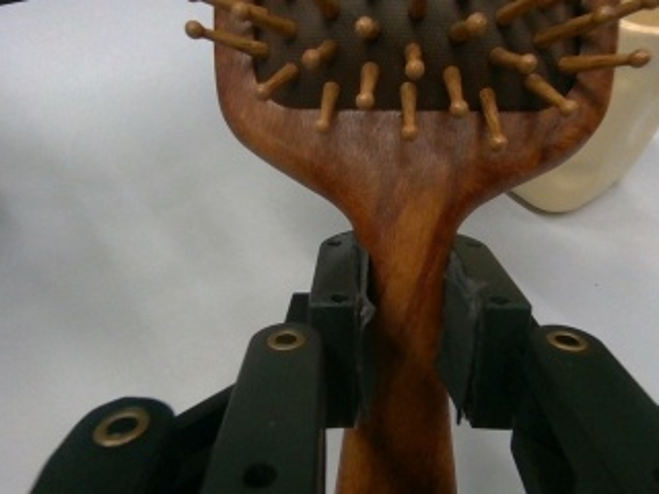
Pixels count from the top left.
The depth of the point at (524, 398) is 69 mm.
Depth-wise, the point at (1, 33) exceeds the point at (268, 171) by 111 mm.
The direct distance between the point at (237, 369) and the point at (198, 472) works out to 138 mm.
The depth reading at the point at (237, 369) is 197 mm.
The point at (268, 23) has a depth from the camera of 79 mm.
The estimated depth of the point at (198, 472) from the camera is 63 mm.
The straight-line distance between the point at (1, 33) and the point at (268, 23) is 431 mm.
